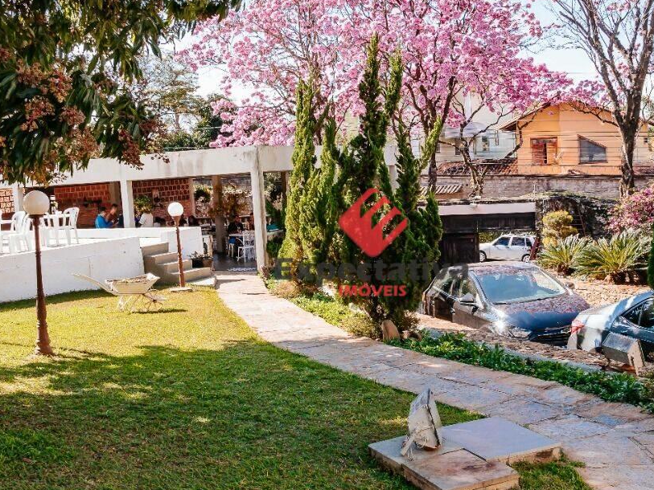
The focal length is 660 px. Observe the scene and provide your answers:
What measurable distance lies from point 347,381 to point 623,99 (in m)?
14.5

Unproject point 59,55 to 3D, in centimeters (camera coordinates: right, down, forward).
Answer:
(-296, -212, 761)

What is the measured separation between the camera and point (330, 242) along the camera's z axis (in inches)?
469

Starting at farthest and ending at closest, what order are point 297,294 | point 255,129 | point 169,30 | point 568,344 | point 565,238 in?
1. point 255,129
2. point 565,238
3. point 297,294
4. point 568,344
5. point 169,30

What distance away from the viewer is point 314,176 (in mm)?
12754

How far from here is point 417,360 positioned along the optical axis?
789 centimetres

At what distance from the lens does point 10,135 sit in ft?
15.6

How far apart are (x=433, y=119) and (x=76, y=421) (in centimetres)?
1432

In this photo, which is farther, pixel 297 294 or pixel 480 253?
pixel 480 253

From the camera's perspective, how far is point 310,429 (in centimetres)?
523

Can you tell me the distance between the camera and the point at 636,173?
2204 cm

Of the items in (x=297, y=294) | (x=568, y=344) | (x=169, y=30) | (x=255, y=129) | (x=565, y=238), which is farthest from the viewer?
(x=255, y=129)

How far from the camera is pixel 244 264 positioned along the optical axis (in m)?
20.0

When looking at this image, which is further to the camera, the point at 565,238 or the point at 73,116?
the point at 565,238

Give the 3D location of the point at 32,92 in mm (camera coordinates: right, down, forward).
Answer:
(-2012, -1046, 4694)

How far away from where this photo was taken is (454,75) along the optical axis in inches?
689

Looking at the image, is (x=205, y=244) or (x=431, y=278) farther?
(x=205, y=244)

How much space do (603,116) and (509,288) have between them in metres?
20.5

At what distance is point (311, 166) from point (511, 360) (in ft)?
22.6

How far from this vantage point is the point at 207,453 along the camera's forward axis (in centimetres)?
474

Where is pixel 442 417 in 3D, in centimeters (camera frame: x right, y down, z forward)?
(96, 143, 544)

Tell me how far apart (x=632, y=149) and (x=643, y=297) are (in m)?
9.83

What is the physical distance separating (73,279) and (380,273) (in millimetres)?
8193
